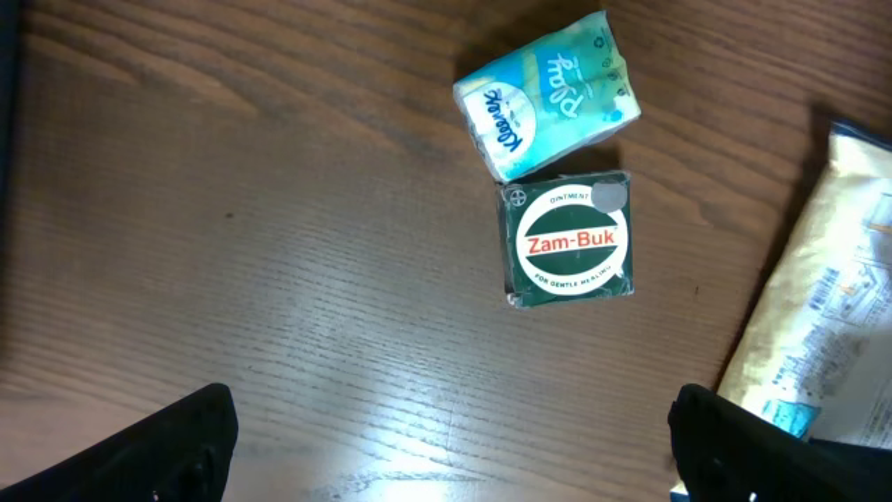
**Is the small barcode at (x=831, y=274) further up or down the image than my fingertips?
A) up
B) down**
A)

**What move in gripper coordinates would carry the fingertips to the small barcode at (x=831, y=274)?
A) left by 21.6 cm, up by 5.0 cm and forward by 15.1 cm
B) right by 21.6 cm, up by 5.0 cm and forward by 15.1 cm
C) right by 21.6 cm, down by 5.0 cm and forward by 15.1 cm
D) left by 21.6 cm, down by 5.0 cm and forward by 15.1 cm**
C)

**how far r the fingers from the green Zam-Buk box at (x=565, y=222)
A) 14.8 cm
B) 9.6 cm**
A)

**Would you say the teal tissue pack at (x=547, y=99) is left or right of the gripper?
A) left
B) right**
B)

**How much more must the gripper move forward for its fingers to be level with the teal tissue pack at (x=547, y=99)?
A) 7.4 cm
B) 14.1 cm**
B)

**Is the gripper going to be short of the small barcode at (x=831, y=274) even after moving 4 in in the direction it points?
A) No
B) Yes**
B)

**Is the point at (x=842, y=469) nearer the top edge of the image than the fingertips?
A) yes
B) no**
B)

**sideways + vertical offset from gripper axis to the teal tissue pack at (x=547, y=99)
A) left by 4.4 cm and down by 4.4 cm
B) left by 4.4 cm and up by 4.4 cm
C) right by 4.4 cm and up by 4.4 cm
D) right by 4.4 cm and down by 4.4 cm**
C)

